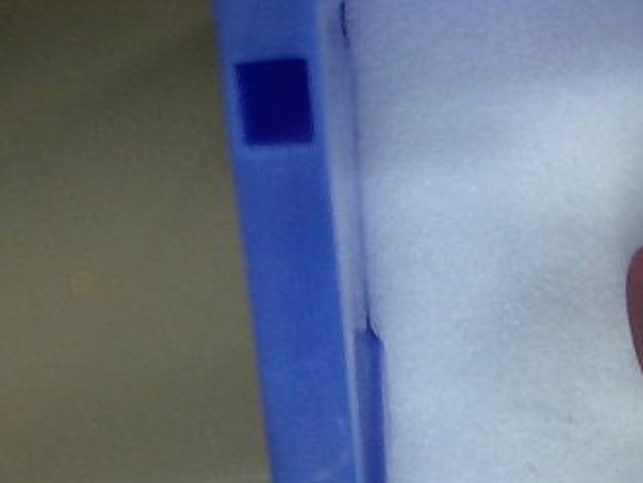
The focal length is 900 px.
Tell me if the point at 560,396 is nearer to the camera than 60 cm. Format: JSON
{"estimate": true}
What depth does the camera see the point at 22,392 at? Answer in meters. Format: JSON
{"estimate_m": 0.261}
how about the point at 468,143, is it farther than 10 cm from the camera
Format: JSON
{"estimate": true}
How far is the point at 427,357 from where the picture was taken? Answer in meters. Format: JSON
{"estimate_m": 0.252}
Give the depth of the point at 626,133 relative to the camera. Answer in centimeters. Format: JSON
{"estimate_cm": 22.9}
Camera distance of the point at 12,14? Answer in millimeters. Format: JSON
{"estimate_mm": 231}
